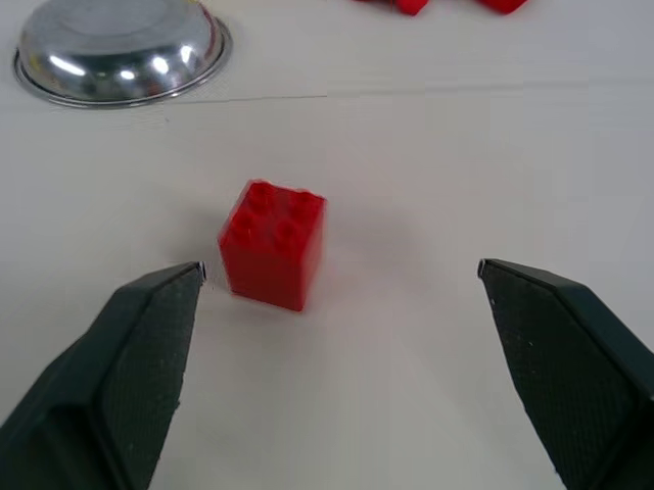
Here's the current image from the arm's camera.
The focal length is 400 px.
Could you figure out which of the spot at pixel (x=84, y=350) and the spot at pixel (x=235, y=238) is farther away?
The spot at pixel (x=235, y=238).
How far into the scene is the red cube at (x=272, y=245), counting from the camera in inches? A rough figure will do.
6in.
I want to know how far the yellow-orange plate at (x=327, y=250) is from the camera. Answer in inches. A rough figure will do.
No yellow-orange plate in view, so I can't say.
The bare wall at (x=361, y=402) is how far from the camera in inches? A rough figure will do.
I don't see any bare wall in this image.
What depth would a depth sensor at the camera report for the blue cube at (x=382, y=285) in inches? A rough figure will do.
I can't answer that: there isn't a blue cube in the photo.
